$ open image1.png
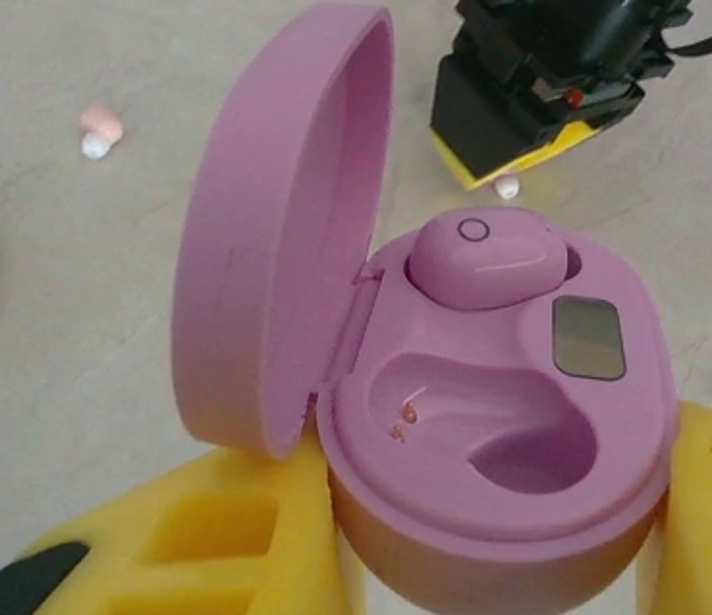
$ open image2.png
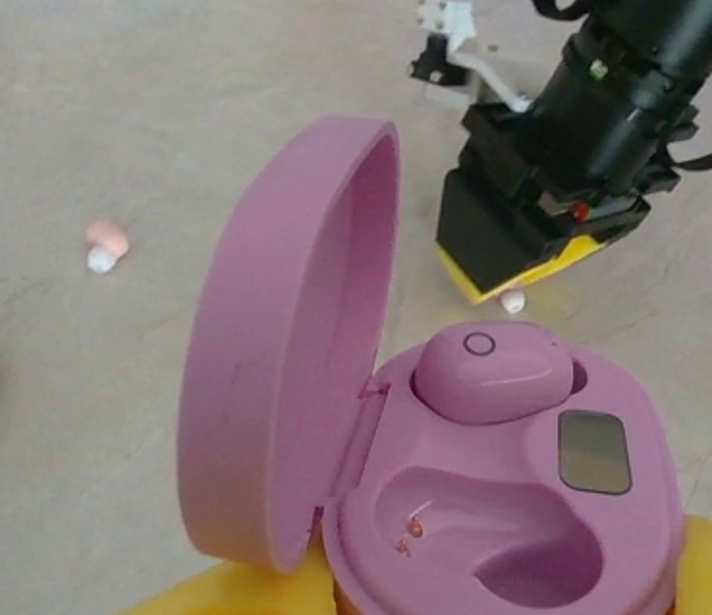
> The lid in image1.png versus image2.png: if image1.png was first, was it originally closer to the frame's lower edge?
No.
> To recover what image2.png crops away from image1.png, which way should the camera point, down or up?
Down.
